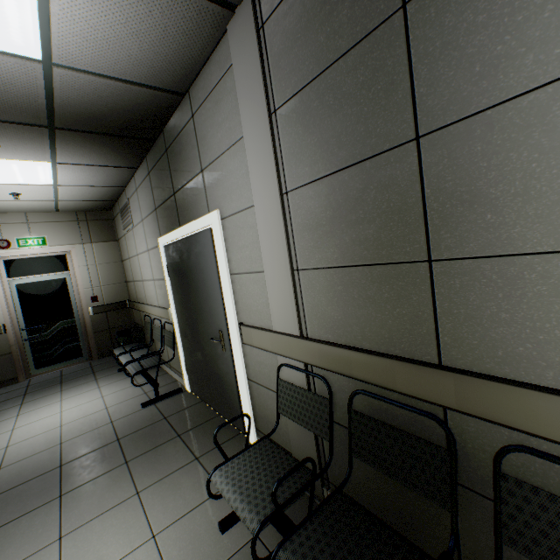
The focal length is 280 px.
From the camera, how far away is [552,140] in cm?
82

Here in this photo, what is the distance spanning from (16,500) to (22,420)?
6.47ft

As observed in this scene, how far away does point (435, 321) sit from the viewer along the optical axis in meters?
1.17

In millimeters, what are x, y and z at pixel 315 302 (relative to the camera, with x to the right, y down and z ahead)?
(217, 137, 1714)

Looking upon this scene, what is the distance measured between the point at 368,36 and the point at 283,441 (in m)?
2.63

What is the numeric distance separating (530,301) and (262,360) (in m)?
1.81

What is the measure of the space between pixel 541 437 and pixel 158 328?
474cm

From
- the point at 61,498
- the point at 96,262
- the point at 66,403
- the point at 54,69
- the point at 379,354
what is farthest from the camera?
the point at 96,262

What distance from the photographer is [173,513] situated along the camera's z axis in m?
2.03

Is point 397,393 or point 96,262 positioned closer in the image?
point 397,393

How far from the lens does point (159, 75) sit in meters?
2.25

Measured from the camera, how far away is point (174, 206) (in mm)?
3295

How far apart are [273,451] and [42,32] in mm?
3021

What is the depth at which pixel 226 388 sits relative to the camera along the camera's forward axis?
2.93 meters

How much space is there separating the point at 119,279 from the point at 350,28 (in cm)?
683

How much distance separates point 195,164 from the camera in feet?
8.75

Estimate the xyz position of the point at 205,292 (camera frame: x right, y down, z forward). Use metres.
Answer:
(-0.78, 0.13, 2.92)

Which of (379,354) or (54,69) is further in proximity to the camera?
(54,69)

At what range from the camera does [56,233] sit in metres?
5.90

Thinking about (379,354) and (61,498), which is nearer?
(379,354)

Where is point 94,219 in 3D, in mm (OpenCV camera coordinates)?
(-4192, -1371, 6312)

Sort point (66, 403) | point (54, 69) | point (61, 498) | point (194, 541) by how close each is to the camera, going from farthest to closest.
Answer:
point (66, 403) → point (61, 498) → point (54, 69) → point (194, 541)

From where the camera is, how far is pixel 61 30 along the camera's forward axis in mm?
1723
